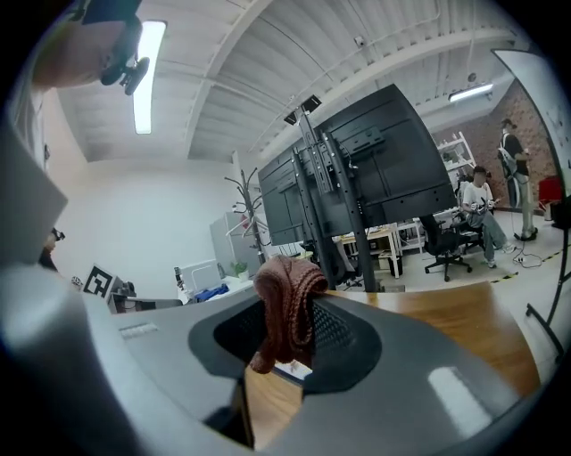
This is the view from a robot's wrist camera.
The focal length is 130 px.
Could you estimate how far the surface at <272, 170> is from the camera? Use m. 1.040 m.
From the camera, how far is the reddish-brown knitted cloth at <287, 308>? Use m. 0.092 m.
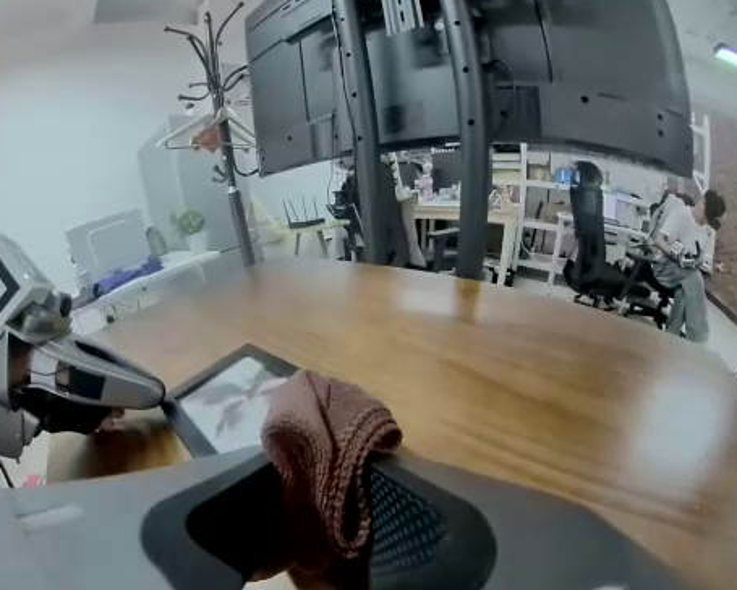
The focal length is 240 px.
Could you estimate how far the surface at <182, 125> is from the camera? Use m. 0.990 m.
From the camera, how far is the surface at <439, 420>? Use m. 0.164 m.
